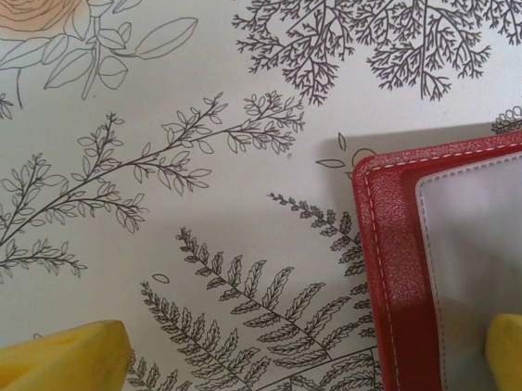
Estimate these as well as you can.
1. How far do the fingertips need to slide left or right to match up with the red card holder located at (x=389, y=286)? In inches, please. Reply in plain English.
0.8 inches right, roughly.
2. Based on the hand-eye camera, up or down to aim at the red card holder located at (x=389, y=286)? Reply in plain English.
It's up.
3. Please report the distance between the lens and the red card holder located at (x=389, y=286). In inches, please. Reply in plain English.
Close to 3.6 inches.
